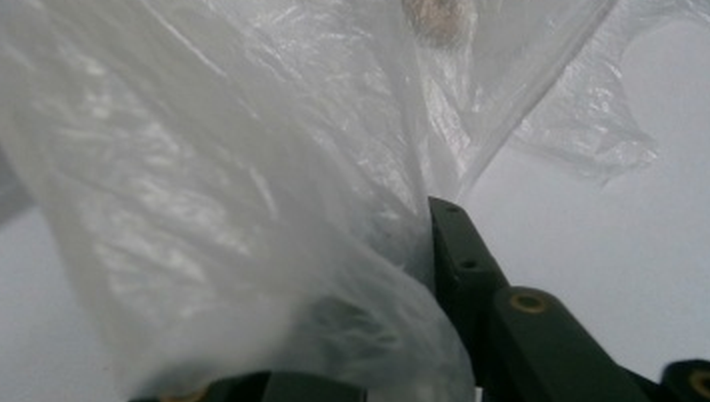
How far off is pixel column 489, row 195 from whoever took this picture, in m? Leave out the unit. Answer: 0.131
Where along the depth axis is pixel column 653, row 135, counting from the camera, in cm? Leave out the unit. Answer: 16.1
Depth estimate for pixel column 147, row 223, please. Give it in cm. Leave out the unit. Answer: 9.0
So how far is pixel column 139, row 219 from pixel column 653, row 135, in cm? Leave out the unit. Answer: 17.4
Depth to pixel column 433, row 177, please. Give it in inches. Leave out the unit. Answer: 5.2
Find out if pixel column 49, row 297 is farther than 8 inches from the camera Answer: nope
